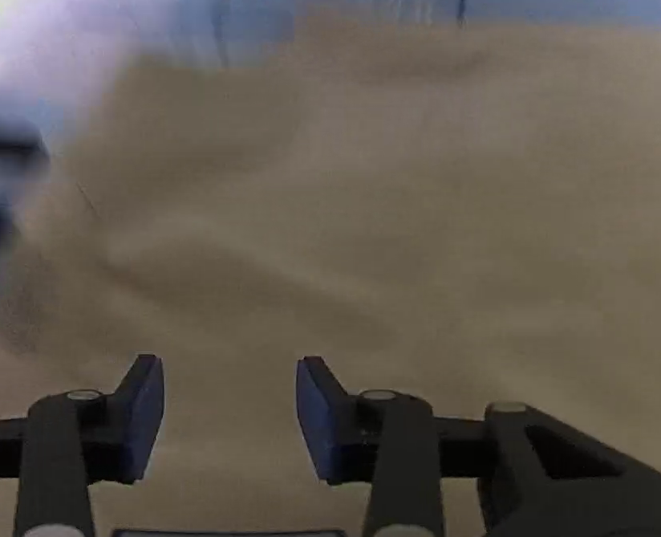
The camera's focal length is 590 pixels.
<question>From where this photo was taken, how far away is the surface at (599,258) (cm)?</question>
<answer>It's roughly 20.6 cm from the lens.</answer>
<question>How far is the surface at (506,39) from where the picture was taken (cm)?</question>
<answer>Around 25.8 cm.</answer>
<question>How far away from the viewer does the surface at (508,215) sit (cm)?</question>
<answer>Roughly 22.0 cm.</answer>
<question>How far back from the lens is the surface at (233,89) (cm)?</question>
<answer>Estimated at 27.6 cm.</answer>
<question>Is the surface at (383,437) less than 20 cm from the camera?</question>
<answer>yes</answer>
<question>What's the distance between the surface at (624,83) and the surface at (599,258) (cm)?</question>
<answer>I'd say 8.8 cm.</answer>
